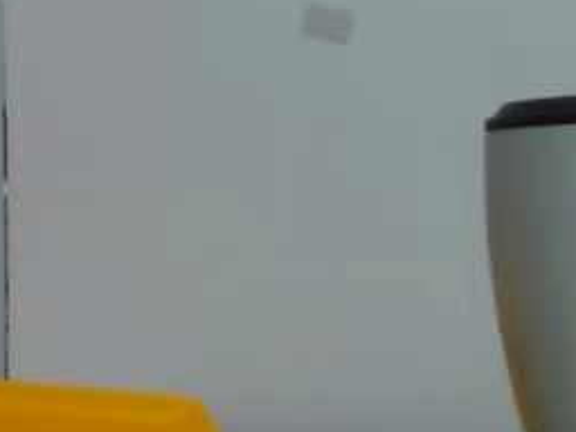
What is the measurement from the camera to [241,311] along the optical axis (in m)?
0.854

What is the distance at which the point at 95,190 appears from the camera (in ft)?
2.814

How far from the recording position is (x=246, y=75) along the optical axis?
0.842 meters

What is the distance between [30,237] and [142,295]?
8.2cm

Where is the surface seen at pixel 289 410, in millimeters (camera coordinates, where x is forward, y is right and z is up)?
(855, 1, -122)

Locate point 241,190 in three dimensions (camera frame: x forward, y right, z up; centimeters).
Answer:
(84.7, -2.8, 1.6)

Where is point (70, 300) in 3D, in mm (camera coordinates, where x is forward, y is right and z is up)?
(865, -138, -54)

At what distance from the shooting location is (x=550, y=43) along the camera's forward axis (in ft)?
2.693

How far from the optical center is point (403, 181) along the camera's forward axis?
2.743 ft

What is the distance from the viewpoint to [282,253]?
0.848m

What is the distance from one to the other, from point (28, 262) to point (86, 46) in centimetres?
14.3

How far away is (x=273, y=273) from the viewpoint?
84.9cm

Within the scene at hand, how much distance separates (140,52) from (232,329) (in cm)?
18.2

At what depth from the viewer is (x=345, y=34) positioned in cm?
83.3

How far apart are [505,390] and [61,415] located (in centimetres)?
41.3

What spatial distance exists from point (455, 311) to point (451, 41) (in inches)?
6.39

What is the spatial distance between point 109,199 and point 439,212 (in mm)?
205

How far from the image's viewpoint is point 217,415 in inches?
33.90
